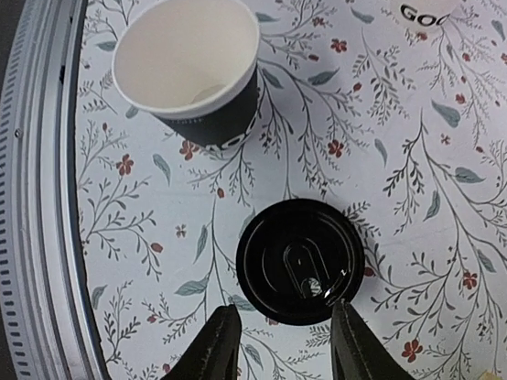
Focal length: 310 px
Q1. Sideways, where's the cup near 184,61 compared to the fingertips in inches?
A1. left 2.8 in

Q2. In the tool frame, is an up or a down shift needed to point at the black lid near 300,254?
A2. down

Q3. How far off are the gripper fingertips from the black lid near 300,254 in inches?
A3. about 5.2 in

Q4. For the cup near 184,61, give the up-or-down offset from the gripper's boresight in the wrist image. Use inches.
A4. up 2.3 in

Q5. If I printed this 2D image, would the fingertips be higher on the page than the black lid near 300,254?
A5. no

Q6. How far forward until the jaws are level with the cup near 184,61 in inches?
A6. about 6.5 in

